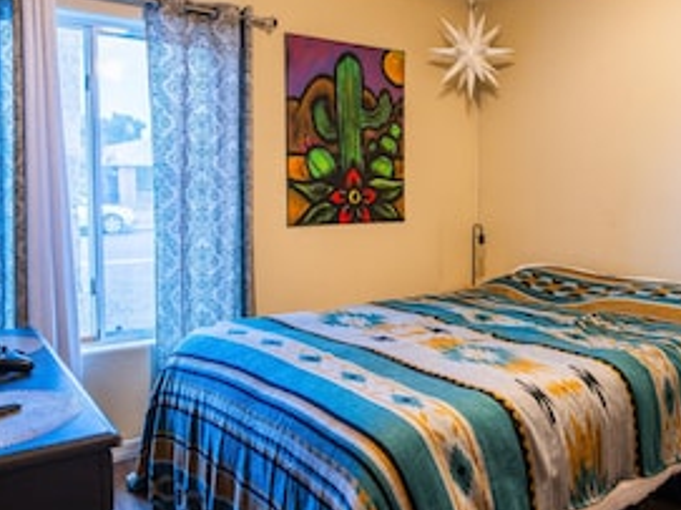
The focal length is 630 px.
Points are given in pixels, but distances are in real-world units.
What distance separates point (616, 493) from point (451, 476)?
719mm

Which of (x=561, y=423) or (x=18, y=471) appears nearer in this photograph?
(x=18, y=471)

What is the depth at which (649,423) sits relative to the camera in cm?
200

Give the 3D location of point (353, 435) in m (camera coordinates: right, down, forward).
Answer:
(0.05, 0.45, 1.62)

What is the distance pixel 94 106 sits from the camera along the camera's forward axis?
3.23 m

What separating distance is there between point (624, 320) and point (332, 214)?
178 cm

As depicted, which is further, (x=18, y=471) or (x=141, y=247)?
(x=141, y=247)

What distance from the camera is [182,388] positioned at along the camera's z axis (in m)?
2.46

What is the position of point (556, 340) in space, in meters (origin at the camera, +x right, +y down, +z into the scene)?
(0.85, 0.33, 2.33)

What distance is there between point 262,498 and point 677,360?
4.93 ft

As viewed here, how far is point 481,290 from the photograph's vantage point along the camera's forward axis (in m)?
3.45

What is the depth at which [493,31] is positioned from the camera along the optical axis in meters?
3.76

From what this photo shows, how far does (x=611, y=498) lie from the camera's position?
6.27 feet

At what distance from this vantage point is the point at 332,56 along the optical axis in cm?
362

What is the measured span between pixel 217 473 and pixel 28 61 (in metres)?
1.88

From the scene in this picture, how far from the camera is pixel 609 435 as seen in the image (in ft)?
6.24

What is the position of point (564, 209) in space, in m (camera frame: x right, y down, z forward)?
(1.38, -0.27, 3.59)

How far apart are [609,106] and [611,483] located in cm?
216

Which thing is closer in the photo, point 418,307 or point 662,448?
point 662,448

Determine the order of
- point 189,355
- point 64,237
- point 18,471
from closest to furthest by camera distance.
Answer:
point 18,471
point 189,355
point 64,237

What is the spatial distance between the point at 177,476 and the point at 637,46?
116 inches

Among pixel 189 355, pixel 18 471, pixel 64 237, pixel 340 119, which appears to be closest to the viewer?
pixel 18 471

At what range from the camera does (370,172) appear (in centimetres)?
381
